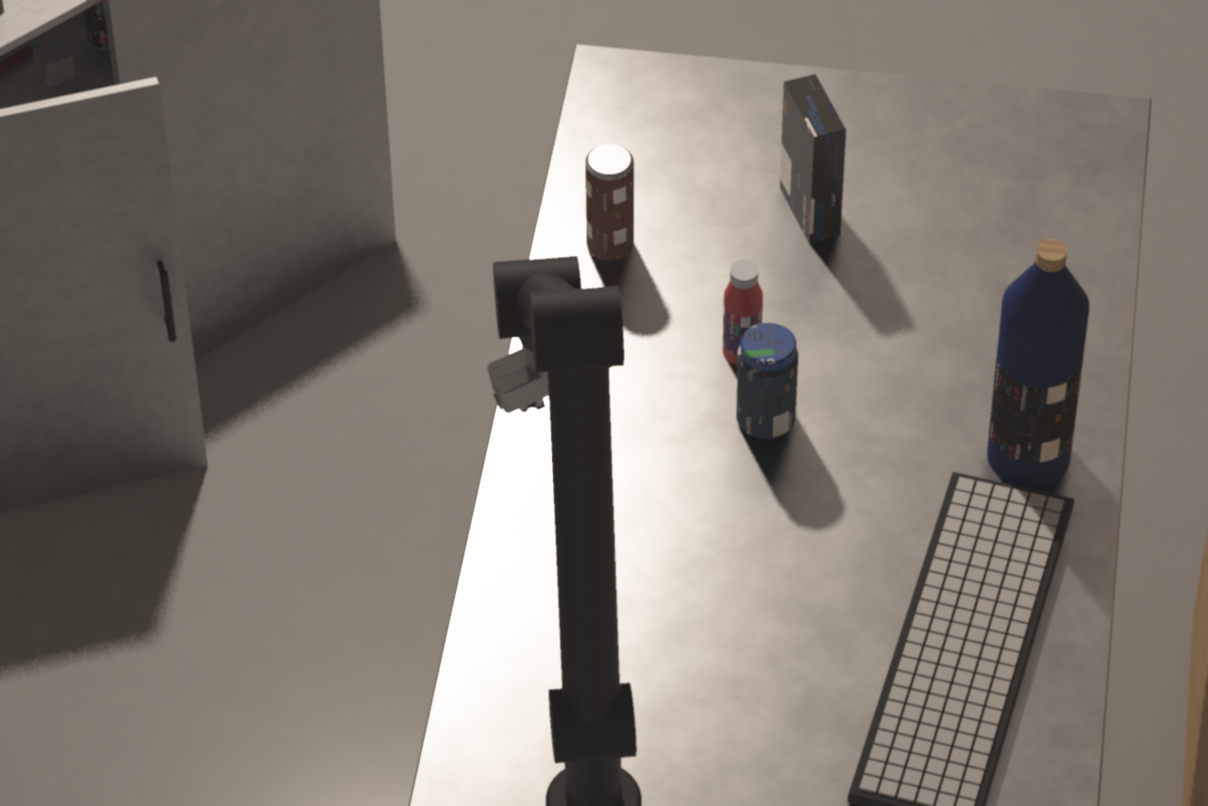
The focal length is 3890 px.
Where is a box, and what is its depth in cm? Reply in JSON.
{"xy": [813, 158], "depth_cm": 419.2}
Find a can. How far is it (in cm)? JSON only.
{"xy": [610, 202], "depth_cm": 420.4}
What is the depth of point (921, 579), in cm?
395.6
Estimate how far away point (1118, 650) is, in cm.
510.0
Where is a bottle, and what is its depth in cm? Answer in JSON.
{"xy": [741, 306], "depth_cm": 410.5}
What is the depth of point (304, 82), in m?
5.251
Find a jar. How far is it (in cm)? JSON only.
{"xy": [766, 380], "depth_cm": 402.6}
